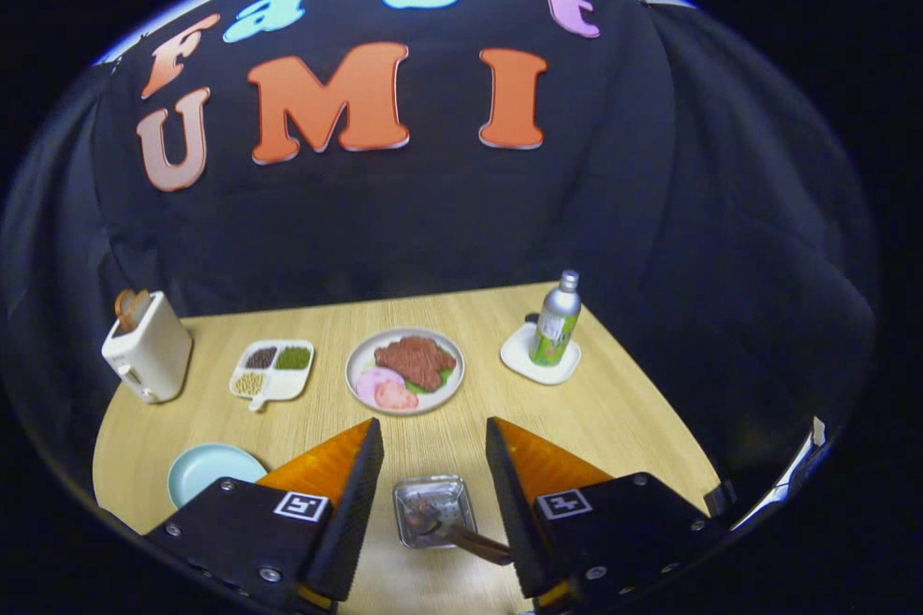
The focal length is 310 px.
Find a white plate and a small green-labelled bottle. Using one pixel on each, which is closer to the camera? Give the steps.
White plate: at (362, 359), depth ≈ 55.4 cm
Small green-labelled bottle: at (562, 303), depth ≈ 45.8 cm
Comparison: 45.8 < 55.4
Closer: small green-labelled bottle
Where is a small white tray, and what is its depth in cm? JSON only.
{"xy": [283, 386], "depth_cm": 48.8}
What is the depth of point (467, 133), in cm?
56.1
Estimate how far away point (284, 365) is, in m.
0.536
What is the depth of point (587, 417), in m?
0.423
